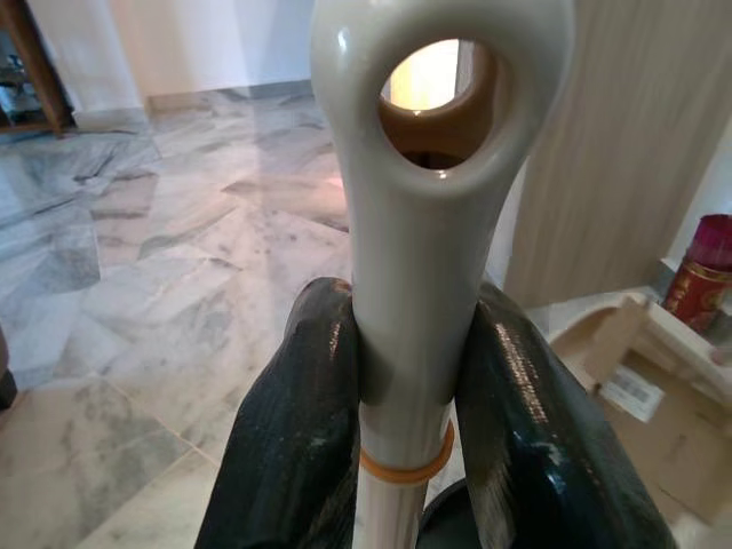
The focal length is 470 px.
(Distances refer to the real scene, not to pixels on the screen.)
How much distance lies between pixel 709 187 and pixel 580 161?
0.348 m

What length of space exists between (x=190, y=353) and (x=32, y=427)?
1.069 ft

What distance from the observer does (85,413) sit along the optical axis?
3.168ft

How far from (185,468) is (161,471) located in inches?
1.75

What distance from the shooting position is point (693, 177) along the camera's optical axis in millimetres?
1028

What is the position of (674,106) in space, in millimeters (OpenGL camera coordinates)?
(578, 317, -896)

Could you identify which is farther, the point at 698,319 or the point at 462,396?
the point at 698,319

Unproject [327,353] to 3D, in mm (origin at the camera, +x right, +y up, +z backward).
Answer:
(-7, -12, -70)

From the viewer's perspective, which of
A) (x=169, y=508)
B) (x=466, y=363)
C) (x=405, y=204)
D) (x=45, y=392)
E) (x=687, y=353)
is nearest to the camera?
(x=405, y=204)

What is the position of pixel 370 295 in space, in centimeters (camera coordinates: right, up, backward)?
(0.0, -0.4, -7.2)

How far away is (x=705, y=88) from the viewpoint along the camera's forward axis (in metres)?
0.889

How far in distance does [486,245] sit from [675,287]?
1139 millimetres

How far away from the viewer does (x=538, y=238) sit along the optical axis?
1.029m

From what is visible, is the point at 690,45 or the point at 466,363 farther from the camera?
the point at 690,45

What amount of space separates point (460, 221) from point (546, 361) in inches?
1.00

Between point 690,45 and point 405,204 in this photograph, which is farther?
point 690,45

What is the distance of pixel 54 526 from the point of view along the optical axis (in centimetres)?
80.4

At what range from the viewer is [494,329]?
7.5cm

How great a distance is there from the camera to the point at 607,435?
62 mm

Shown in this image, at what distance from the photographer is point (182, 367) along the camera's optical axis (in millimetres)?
1054

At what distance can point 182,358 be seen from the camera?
107.6 cm

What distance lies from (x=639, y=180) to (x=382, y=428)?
1087 mm

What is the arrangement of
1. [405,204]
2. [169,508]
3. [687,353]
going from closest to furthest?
[405,204] → [687,353] → [169,508]
